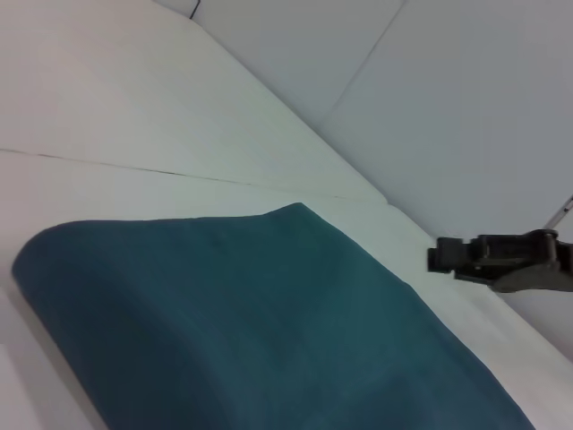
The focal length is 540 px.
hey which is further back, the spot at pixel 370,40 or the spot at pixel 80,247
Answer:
The spot at pixel 370,40.
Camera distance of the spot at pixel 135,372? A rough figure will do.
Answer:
227 millimeters.
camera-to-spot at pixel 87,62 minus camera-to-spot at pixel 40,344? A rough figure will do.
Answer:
326 millimeters.
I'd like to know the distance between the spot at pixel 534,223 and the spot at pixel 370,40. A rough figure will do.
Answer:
377 millimeters.
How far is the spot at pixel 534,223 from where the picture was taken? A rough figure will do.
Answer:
739 millimeters.
